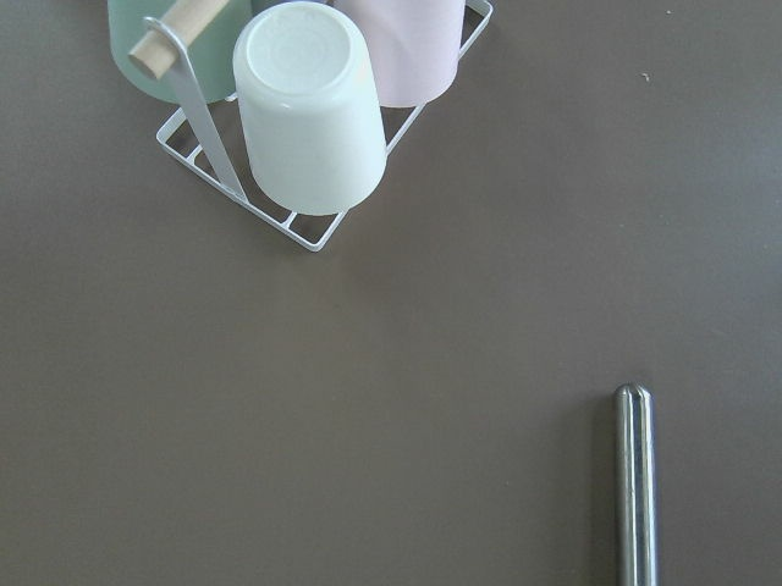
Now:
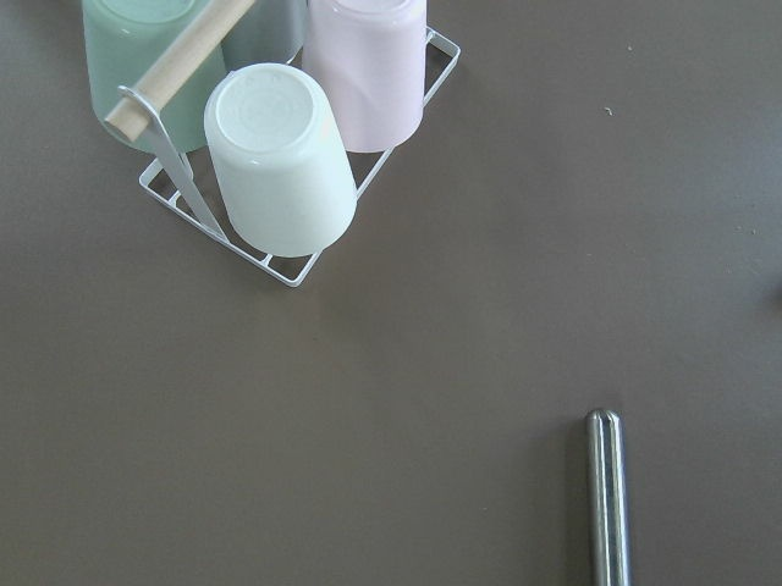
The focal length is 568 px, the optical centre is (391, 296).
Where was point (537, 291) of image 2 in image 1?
[566, 261]
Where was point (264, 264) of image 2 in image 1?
[285, 226]
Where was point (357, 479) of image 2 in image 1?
[377, 449]
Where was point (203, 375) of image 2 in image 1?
[221, 339]
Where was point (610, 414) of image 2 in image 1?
[640, 389]
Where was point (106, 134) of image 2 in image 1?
[125, 84]
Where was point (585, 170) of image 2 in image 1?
[620, 137]
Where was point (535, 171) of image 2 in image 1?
[568, 137]
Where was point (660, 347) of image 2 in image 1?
[693, 322]
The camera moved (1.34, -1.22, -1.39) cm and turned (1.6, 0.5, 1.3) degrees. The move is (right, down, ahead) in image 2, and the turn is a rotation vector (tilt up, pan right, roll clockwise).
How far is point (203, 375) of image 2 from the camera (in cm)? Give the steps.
In image 1: (221, 339)
Lens distortion: small
Without the rotation = (221, 339) rotated by (-1.6, -0.5, -1.3) degrees = (216, 359)
Parallax in y = 359 - 375 = -16 px
Pixels from centre = 359 - 296 = 63 px
Depth = (focal length * move down - pixels from centre * move ahead) / parallax = (568 * (-1.22) - 63 * (-1.39)) / (-16) = (-692.96 - (-87.57)) / (-16) = -605.39 / (-16) = 37.8 cm
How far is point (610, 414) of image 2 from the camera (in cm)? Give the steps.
In image 1: (640, 389)
Lens distortion: small
Without the rotation = (640, 389) rotated by (-1.6, -0.5, -1.3) degrees = (638, 399)
Parallax in x = 638 - 610 = 28 px
Pixels from centre = 638 - 391 = 247 px
Depth = (focal length * move right - pixels from centre * move ahead) / parallax = (568 * 1.34 - 247 * (-1.39)) / 28 = (761.12 - (-343.33)) / 28 = 1104.45 / 28 = 39.4 cm
